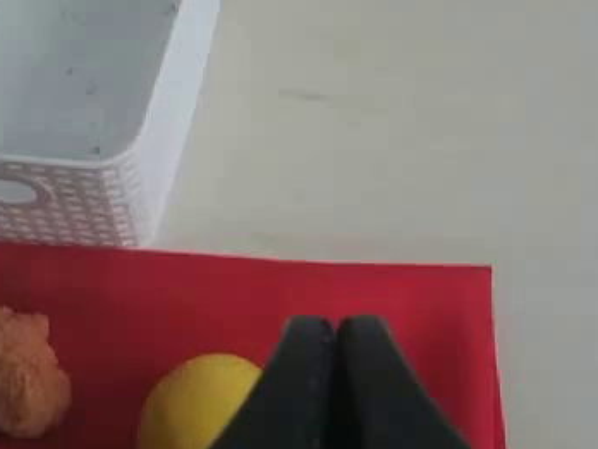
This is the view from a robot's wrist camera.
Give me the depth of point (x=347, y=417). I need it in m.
Depth: 0.096 m.
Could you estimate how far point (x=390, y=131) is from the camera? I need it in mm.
It's roughly 450 mm from the lens.
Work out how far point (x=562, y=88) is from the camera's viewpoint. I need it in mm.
Depth: 465 mm.
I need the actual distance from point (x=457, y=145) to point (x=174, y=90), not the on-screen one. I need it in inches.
Straight line: 6.0 in.
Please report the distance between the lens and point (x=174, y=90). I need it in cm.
39.5 cm, roughly.
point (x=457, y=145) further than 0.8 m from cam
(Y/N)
N.
